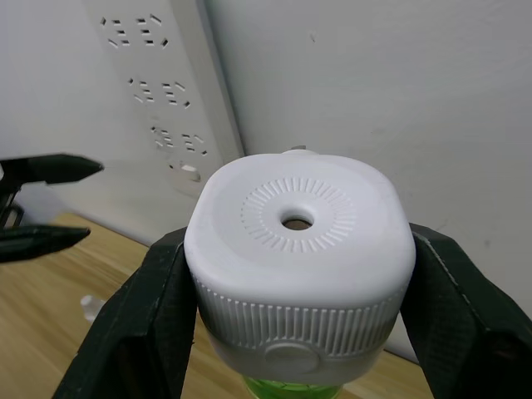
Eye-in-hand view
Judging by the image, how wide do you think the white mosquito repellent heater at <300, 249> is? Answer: approx. 5.0 cm
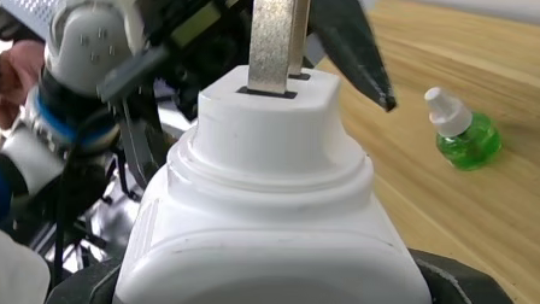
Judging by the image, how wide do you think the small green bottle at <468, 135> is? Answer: approx. 3.8 cm
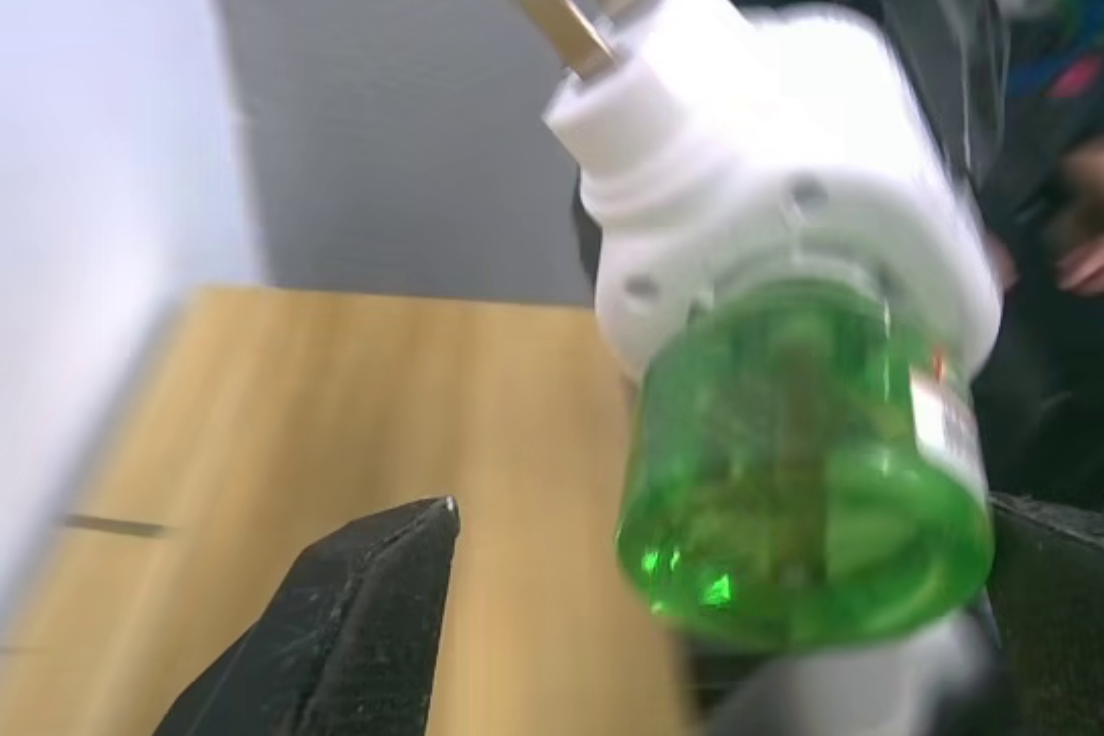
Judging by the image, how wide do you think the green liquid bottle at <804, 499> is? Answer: approx. 4.1 cm
